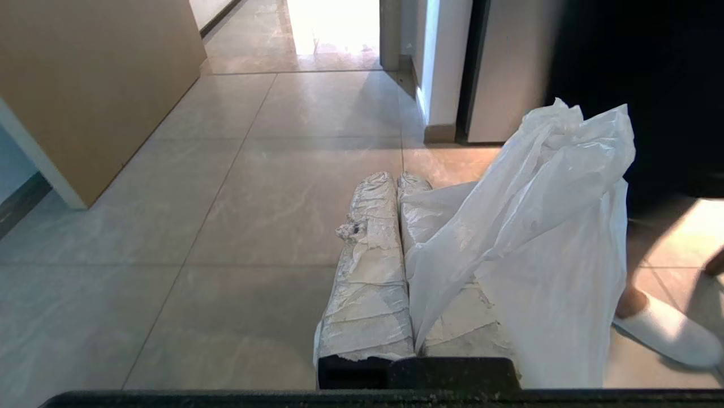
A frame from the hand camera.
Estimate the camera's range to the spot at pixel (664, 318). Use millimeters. About 803 mm.
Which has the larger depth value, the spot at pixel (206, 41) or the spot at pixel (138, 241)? The spot at pixel (206, 41).
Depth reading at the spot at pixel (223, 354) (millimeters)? About 795 mm.
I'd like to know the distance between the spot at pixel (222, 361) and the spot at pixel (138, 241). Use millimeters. About 494 mm.
